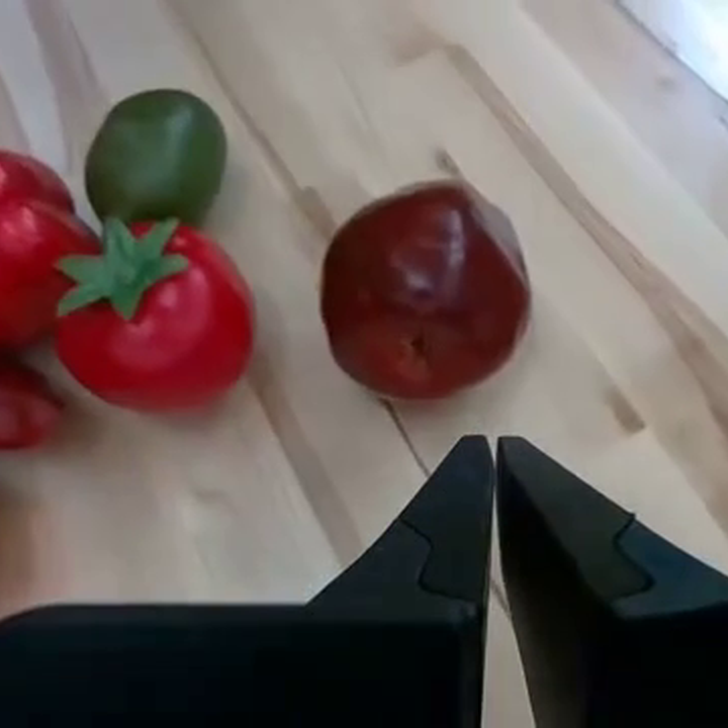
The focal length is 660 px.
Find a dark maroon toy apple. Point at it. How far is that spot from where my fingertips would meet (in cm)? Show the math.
Where the fingertips would meet: at (507, 471), depth ≈ 10.9 cm
Dark maroon toy apple: at (427, 294), depth ≈ 21.0 cm
Forward = object depth − fingertip depth = 21.0 − 10.9 = 10.1 cm
Right of the fingertips ≈ -1.6 cm
Down from the fingertips ≈ -3.9 cm
Distance = √(forward² + right² + down²) = √(10.1² + (-1.6)² + (-3.9)²) = 10.9 cm
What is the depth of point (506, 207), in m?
0.307
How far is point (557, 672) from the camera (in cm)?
7.2
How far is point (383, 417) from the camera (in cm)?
26.6
